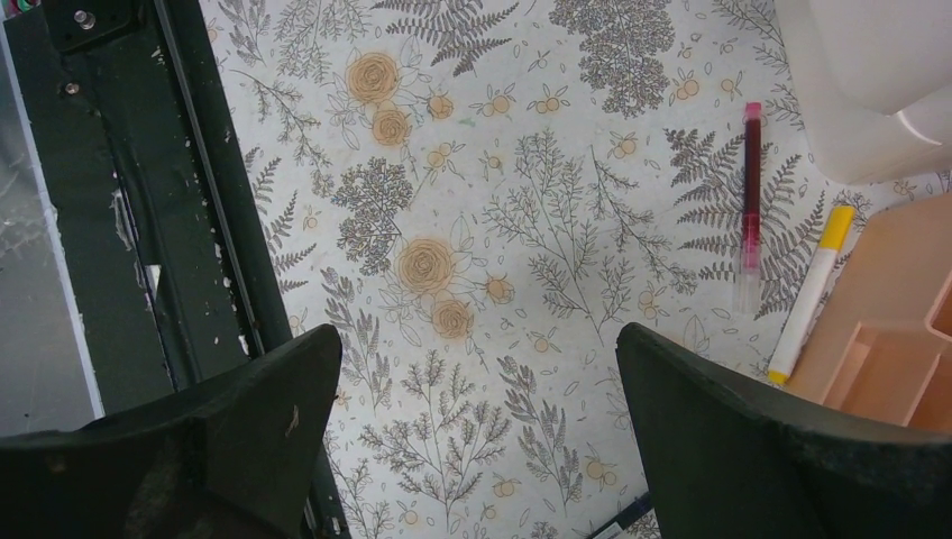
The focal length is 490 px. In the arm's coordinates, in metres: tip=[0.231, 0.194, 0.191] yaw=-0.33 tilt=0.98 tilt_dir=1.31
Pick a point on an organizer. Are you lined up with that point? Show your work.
Organizer: pixel (873, 365)
Spot straight below the gripper: (510, 330)
Error right in the image ≈ 0.215 m
Error up in the image ≈ -0.022 m
Image right, in the arm's axes = (cos(yaw), sin(yaw)) = (cos(-0.33), sin(-0.33)) = (0.946, -0.324)
Image up, in the arm's axes = (-sin(yaw), cos(yaw)) = (0.324, 0.946)
Move = error right × image right + error up × image up = 0.215 × (0.946, -0.324) + (-0.022) × (0.324, 0.946) = (0.196, -0.090) m
Target = tip + move = (0.231, 0.194) + (0.196, -0.090) = (0.427, 0.104) m
Distance to move = √(0.196² + (-0.090)²) = 0.216 m
Lined up (within 0.02 m)? 0.216 ≥ 0.02, so no
